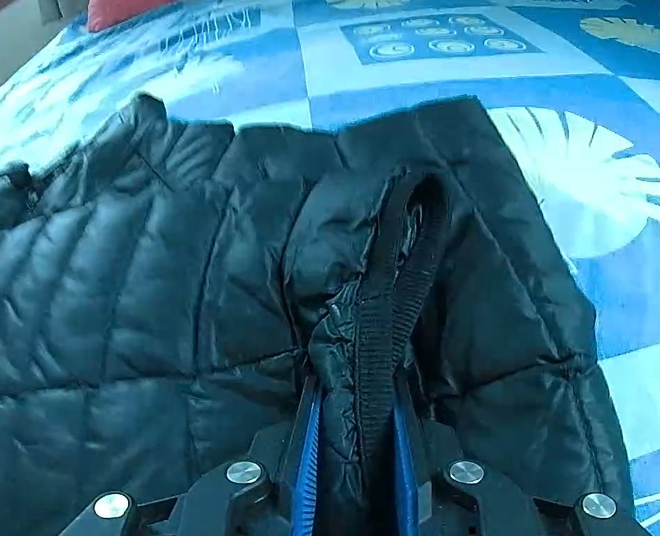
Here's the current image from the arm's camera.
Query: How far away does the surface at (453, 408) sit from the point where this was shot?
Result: 10.7 cm
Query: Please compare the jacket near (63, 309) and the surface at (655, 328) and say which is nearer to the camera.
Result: The surface at (655, 328)
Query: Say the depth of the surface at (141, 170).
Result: 24.3 cm
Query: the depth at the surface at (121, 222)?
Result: 18.8 cm
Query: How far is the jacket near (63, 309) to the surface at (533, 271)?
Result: 18.3 cm
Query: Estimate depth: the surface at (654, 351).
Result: 12.7 cm
